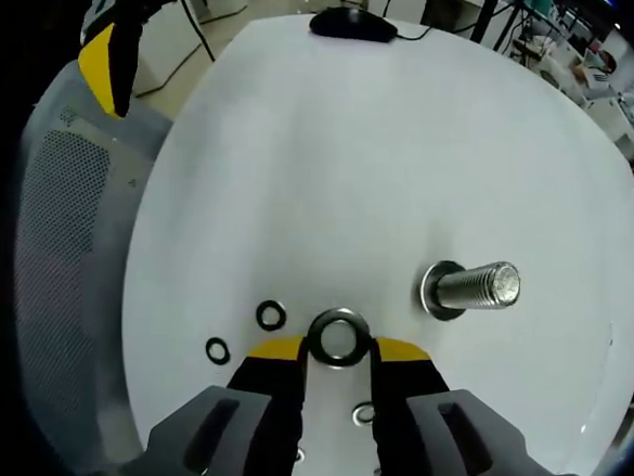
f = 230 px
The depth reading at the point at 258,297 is 5.3 in.
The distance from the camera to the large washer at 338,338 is 4.9 in.
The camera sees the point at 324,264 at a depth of 5.4 in.
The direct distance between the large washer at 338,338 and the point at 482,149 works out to 7.5 in.
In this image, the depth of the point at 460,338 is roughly 4.6 in.
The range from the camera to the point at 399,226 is 5.5 in.
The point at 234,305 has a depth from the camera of 5.3 in.
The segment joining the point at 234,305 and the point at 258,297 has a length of 0.7 in.
